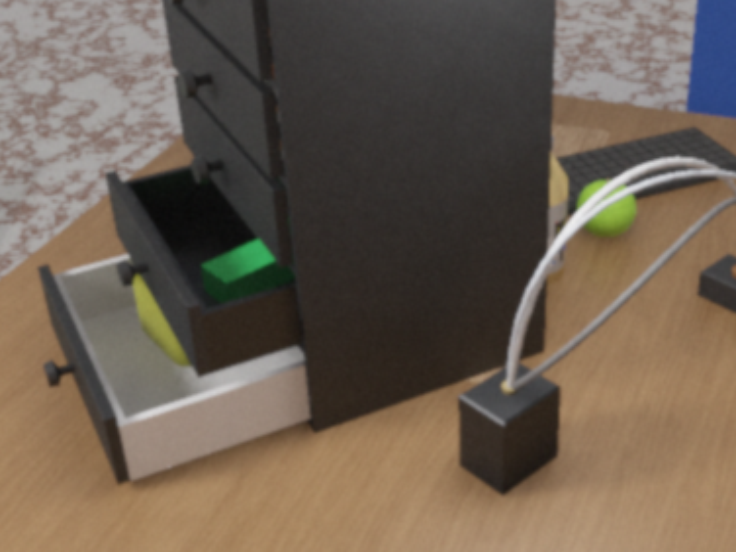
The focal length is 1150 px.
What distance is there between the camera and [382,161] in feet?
3.313

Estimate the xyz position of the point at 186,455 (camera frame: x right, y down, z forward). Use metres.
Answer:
(-0.170, 0.168, 1.094)

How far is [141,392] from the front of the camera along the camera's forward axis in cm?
118.4

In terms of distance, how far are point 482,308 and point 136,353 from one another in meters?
0.377

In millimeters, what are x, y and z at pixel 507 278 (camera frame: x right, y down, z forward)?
(140, 3, 1145)

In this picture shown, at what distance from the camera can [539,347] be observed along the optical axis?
121.3 centimetres

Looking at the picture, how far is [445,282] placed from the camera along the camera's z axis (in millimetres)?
1111

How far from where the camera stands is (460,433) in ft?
3.466

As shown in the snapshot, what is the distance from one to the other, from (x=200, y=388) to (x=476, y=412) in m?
0.312

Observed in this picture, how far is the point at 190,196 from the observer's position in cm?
128.0

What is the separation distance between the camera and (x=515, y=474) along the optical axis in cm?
104.4

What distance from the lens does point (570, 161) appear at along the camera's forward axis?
5.049 feet

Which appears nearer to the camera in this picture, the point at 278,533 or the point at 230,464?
the point at 278,533

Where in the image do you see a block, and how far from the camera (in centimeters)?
(243, 273), 113.5 centimeters

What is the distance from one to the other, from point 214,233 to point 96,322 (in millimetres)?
168

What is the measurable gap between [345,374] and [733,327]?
0.438 meters
